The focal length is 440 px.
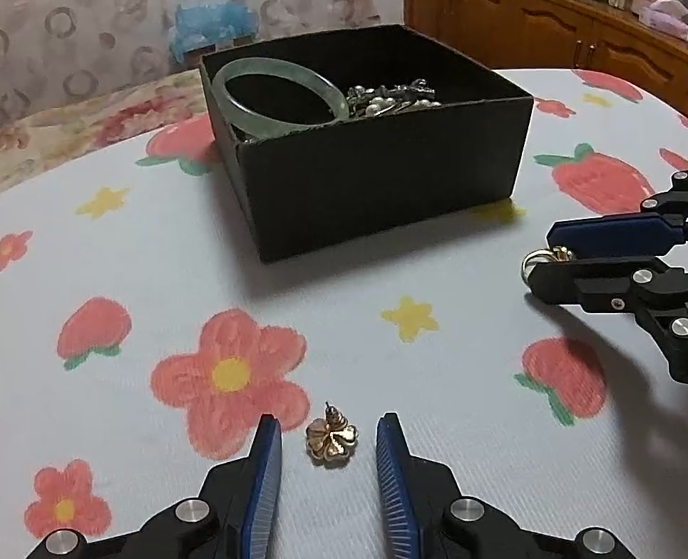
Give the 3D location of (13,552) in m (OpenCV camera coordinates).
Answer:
(-0.111, 0.089, 0.094)

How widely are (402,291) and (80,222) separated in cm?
17.8

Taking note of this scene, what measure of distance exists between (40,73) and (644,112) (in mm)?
2104

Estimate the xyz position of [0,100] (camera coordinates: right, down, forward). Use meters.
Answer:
(-1.521, -0.856, 1.399)

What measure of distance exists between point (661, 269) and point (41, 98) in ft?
7.162

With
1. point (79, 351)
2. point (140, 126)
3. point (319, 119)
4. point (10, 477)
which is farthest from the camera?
point (140, 126)

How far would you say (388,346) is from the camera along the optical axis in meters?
0.151

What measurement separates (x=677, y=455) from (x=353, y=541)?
0.388 ft

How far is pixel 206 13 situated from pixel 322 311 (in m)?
1.988

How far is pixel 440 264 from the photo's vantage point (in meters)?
0.178

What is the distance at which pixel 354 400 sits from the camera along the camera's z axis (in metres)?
0.137

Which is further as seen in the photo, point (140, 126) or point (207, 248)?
point (140, 126)

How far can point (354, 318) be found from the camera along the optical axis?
160 mm

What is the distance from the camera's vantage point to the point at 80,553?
5.6 centimetres

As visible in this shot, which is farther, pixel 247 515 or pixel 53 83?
pixel 53 83

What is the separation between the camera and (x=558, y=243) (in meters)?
0.177

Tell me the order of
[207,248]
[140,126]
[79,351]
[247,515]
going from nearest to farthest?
[247,515] → [79,351] → [207,248] → [140,126]

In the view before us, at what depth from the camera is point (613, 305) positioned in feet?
0.428

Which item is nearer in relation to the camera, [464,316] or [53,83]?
[464,316]

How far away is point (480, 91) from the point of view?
20.0cm

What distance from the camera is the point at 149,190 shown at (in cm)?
22.6

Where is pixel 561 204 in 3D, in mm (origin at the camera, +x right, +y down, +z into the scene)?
(114, -41, 208)

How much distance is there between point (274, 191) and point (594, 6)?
63.50 inches
